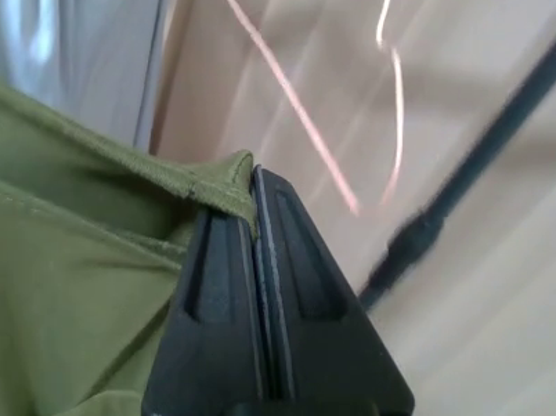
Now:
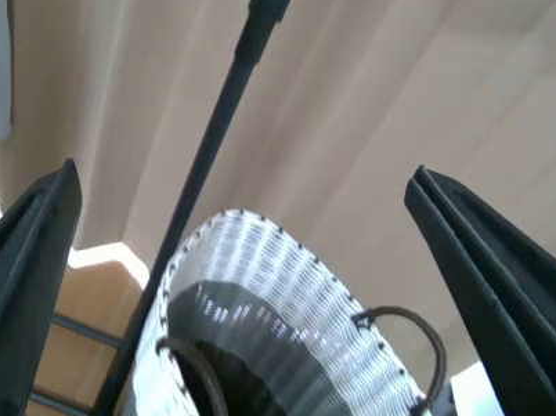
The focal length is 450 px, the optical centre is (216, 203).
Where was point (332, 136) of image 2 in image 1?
[443, 310]
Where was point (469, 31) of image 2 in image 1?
out of view
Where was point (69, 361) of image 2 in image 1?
out of view
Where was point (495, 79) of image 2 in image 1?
out of view
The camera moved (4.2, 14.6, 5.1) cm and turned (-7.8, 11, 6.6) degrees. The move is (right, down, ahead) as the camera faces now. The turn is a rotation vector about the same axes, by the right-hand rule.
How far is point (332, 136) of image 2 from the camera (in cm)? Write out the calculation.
Same point in image 1: (443, 310)
Lens distortion: small
With the camera's turn undone = (443, 310) rotated by (7.8, -11, -6.6) degrees = (346, 222)
Shift in y = 222 − 136 = 86 px
Pixels from centre = 222 − 203 = 19 px
Depth = (focal length × move down − pixels from centre × move ahead) ÷ shift = (450 × 14.6 − 19 × 5.1) ÷ 86 = (6570 − 96.9) ÷ 86 = 6473.1 ÷ 86 = 75.3 cm
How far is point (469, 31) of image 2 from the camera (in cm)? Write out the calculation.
Same point in image 1: out of view, so can't triangulate
Depth by eye ≈ 60.3 cm
